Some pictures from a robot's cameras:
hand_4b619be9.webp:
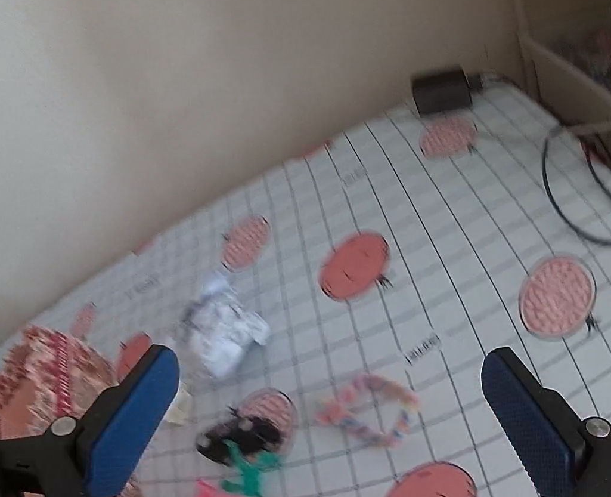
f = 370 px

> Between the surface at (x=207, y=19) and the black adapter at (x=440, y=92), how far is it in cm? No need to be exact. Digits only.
29
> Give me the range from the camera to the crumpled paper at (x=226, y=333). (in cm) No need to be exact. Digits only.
30
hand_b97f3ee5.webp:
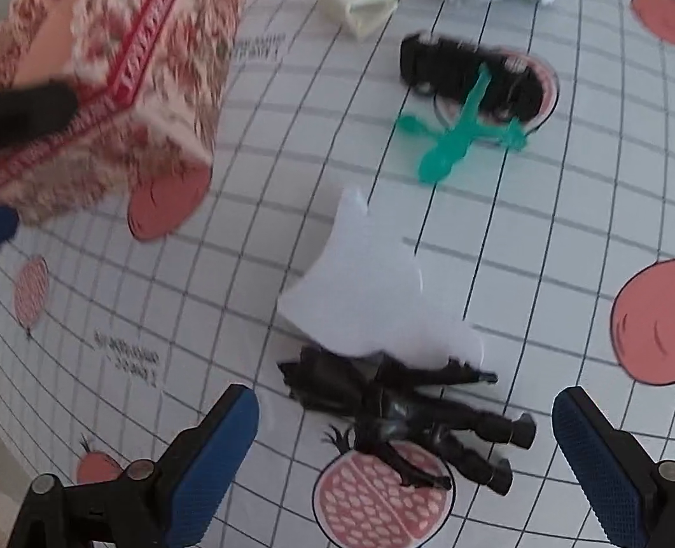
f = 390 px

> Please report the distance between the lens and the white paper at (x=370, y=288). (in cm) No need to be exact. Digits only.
17
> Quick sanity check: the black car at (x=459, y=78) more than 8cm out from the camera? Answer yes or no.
Yes.
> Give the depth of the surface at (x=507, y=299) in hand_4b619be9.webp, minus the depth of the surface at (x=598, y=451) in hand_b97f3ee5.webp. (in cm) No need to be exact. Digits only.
19
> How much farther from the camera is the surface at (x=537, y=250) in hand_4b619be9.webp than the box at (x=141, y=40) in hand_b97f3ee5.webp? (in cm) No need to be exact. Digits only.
10
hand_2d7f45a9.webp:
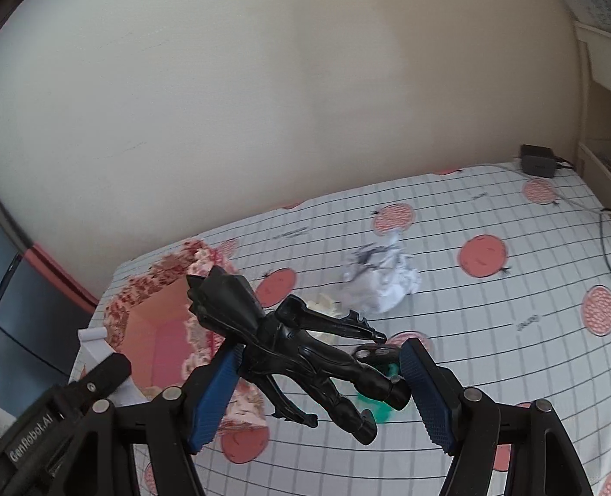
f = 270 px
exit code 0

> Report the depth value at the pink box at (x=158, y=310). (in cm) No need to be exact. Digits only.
41
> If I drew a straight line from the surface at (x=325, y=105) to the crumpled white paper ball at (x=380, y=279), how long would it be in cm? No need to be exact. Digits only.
33
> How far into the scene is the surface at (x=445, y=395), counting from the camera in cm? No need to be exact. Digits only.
7
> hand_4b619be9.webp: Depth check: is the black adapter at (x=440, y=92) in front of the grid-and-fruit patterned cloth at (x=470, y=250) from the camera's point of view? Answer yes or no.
No.
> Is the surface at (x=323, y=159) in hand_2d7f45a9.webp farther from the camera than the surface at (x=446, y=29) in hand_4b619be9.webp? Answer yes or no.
Yes.
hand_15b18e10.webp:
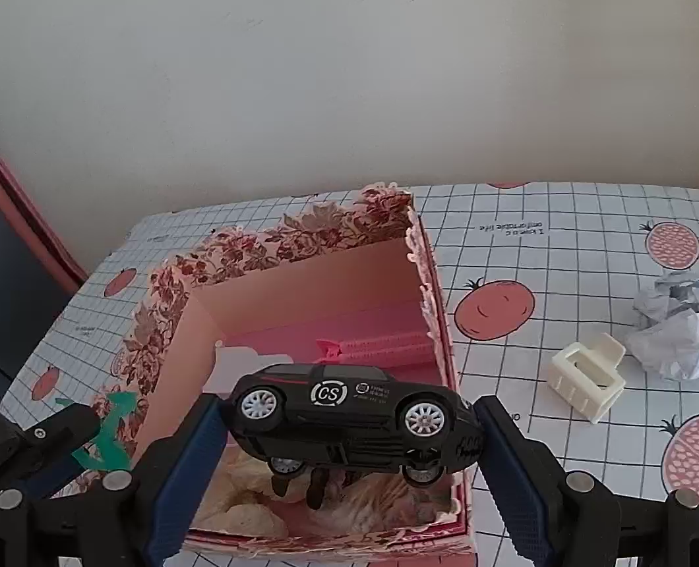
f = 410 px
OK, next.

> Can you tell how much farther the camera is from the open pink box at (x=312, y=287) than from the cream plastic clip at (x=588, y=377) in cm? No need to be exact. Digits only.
12
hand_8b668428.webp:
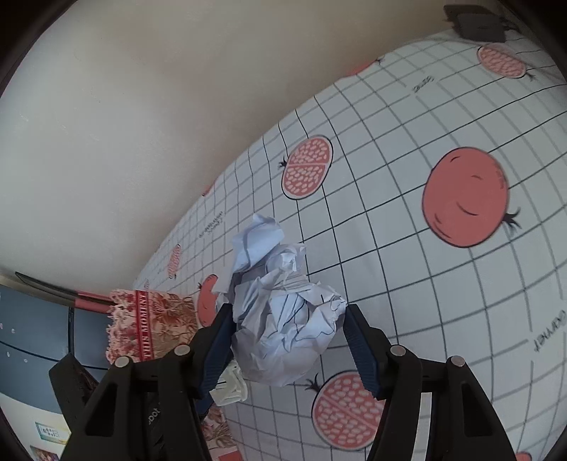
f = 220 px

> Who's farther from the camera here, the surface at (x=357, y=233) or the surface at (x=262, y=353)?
surface at (x=357, y=233)
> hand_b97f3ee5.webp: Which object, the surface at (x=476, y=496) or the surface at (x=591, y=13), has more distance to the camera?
surface at (x=591, y=13)
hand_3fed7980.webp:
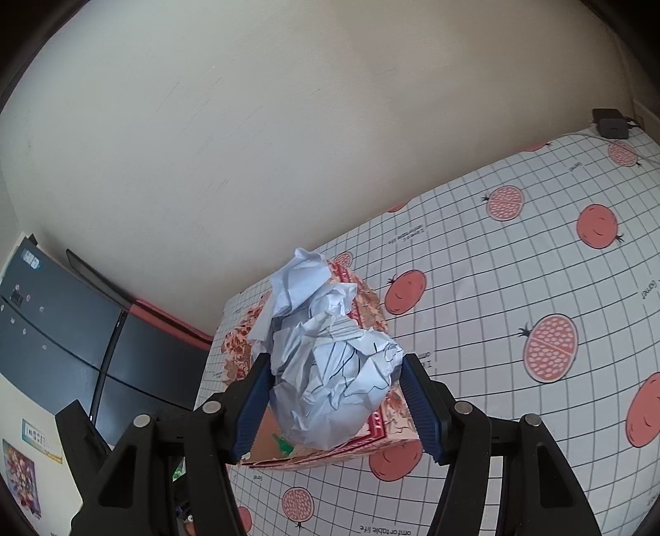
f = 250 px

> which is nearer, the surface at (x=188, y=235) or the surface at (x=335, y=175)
surface at (x=335, y=175)
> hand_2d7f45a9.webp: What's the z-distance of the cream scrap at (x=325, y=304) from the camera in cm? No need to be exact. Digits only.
31
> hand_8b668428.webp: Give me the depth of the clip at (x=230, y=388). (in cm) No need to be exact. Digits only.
13
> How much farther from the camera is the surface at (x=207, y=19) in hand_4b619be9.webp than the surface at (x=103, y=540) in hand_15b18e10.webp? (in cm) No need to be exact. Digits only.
32
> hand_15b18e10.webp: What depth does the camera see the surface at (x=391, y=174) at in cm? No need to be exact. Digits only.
56
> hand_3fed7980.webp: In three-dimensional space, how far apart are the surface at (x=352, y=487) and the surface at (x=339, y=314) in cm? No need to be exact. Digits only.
26
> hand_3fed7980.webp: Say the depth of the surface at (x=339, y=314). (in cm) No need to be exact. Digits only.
10
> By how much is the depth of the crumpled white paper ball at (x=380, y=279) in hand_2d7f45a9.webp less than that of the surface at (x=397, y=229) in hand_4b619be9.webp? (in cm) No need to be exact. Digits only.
7
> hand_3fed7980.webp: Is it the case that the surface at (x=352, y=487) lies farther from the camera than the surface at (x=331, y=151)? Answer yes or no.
No.
